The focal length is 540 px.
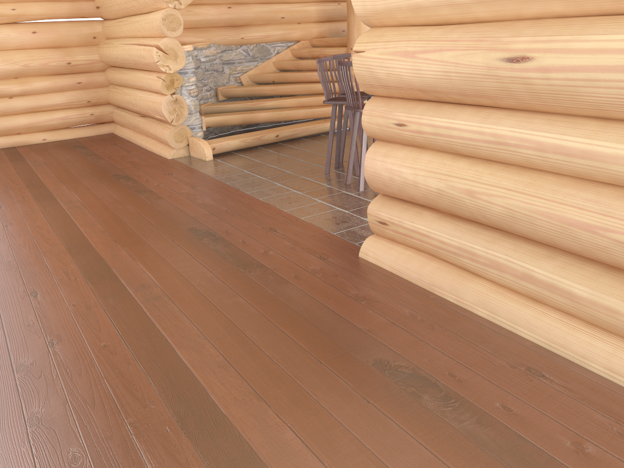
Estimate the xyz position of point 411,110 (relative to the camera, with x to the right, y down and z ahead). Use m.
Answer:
(0.63, -0.79, 3.46)

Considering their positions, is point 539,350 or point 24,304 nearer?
point 539,350

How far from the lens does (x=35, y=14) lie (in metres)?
8.97

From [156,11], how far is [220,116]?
5.43ft

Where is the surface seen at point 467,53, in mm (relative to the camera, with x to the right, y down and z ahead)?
(839, -978, 2924)

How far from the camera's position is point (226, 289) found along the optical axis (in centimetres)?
373

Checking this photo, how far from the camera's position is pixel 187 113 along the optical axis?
760 centimetres

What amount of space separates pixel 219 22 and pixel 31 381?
7273 mm

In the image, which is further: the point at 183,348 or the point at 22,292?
the point at 22,292

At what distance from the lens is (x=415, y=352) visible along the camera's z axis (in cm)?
289

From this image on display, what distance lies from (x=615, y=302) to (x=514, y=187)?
0.75 metres

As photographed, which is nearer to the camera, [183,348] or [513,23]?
[513,23]

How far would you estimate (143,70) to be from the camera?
827 cm

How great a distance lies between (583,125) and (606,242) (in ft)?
1.85

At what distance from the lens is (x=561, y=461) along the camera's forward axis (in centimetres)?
214

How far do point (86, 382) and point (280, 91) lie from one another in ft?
23.1

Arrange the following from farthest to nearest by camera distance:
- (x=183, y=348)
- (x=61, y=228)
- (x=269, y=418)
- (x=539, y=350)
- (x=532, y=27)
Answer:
(x=61, y=228), (x=183, y=348), (x=539, y=350), (x=532, y=27), (x=269, y=418)

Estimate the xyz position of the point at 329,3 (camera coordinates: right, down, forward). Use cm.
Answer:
(33, -418, 980)

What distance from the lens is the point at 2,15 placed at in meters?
8.72

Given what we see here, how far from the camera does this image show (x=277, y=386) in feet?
8.82

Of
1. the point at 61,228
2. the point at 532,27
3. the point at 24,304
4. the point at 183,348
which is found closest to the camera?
the point at 532,27

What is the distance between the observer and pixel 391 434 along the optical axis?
91.8 inches

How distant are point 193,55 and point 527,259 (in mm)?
6936
